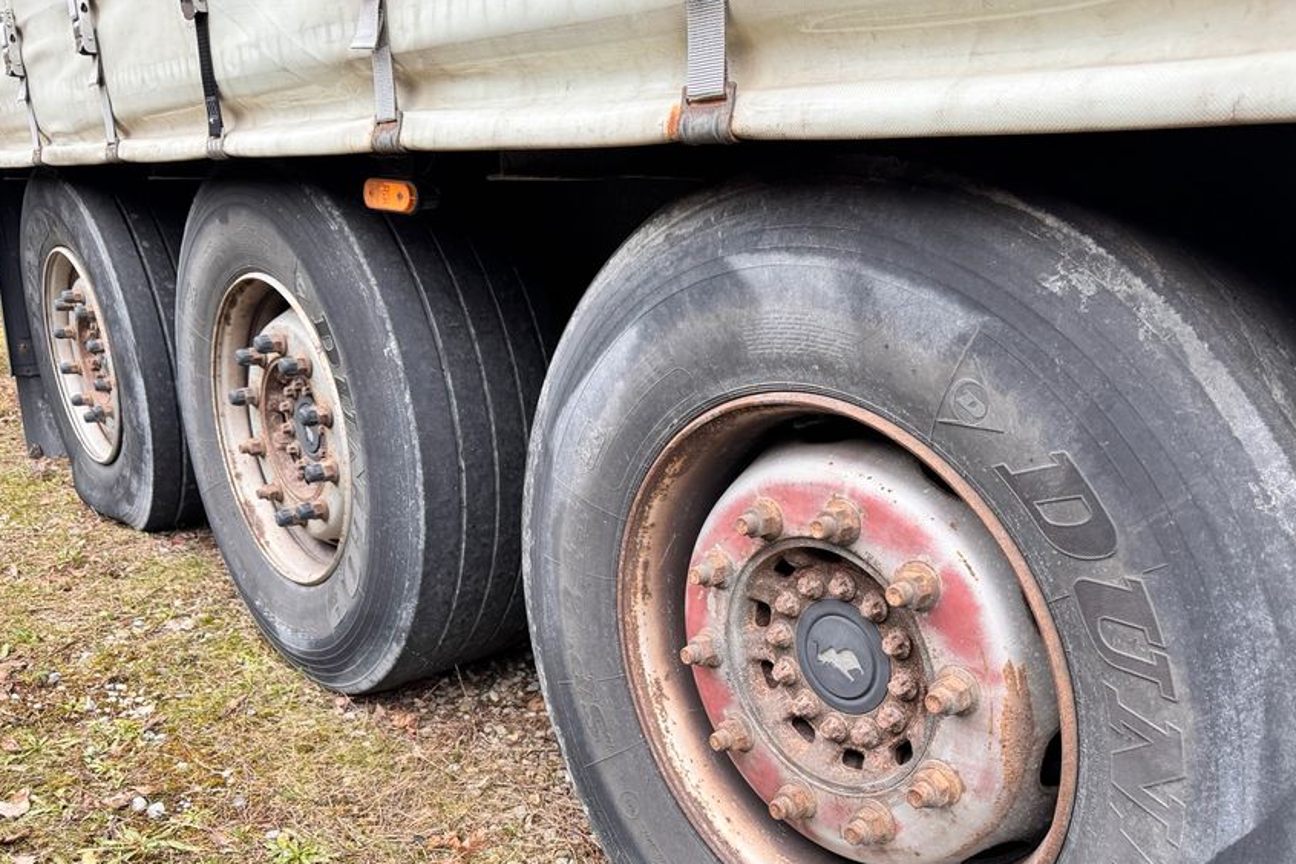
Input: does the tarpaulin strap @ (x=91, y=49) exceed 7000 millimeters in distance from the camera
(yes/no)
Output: no
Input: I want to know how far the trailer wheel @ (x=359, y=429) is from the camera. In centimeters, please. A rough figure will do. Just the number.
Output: 339
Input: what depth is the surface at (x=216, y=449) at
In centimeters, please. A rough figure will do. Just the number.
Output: 401
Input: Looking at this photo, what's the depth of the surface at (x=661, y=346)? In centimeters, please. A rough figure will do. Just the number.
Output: 263
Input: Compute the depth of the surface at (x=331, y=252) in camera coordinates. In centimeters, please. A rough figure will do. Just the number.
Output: 335
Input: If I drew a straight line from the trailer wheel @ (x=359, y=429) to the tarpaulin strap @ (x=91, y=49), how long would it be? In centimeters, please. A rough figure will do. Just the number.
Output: 116
